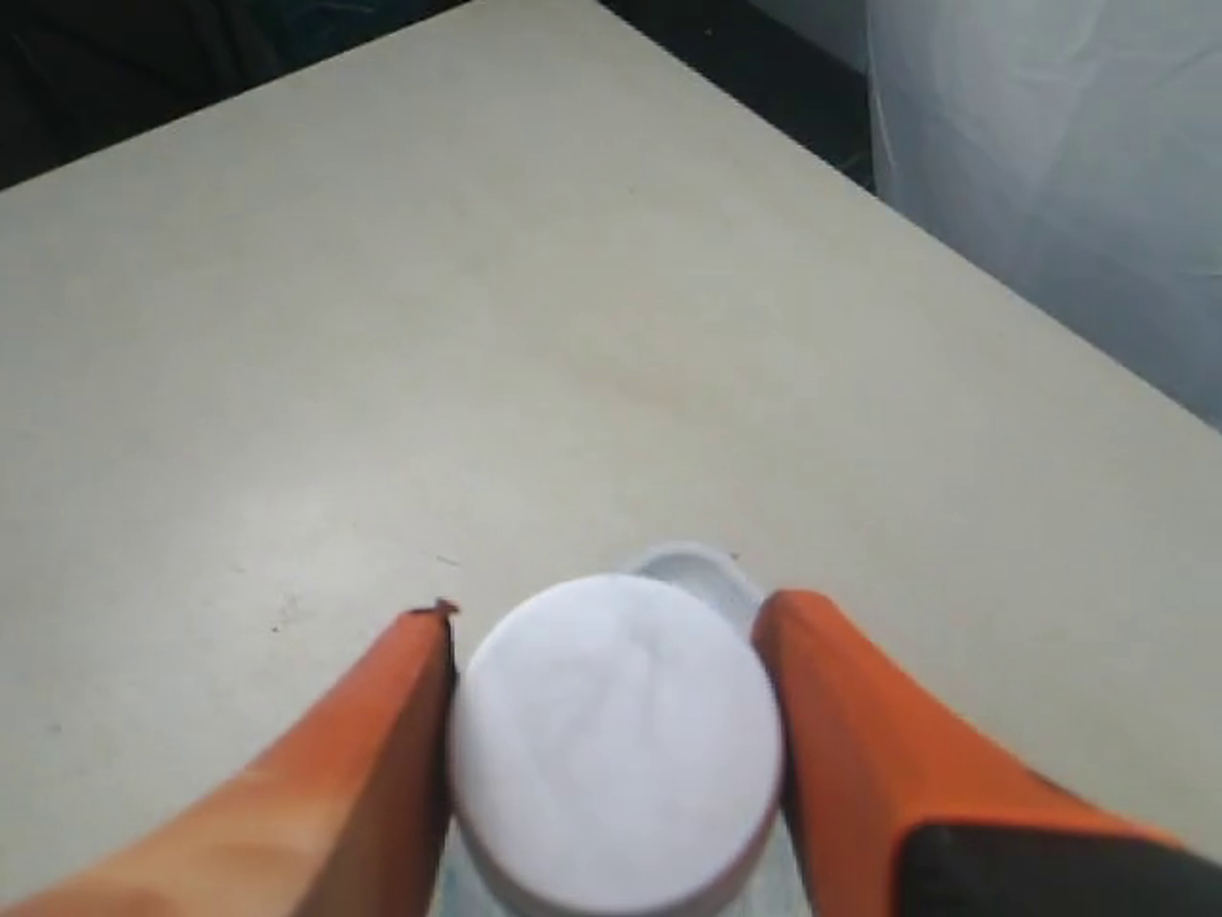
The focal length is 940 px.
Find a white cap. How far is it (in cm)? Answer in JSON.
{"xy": [617, 755], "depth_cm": 9.4}
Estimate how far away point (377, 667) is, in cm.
9.8
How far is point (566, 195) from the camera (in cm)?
59.2
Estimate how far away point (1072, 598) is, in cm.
42.1
